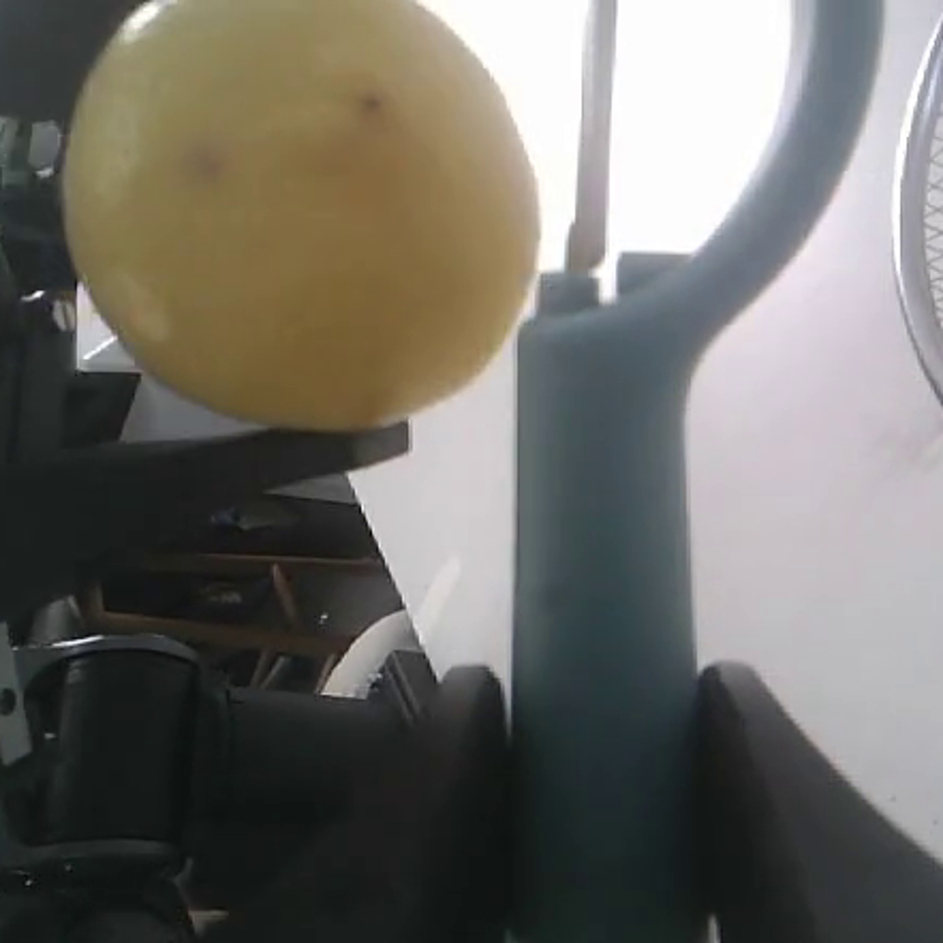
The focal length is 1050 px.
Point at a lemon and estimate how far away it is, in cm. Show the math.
Pixel: (300, 187)
Edges: (67, 214), (537, 214)
Apparent span = 537 - 67 = 470 px
Actual span ~ 5.6 cm
Depth = focal length * actual span / apparent span = 1050 * 5.6 / 470 = 12.5 cm
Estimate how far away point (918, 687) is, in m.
0.29
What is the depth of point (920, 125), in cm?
25.9
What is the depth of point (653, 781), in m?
0.10
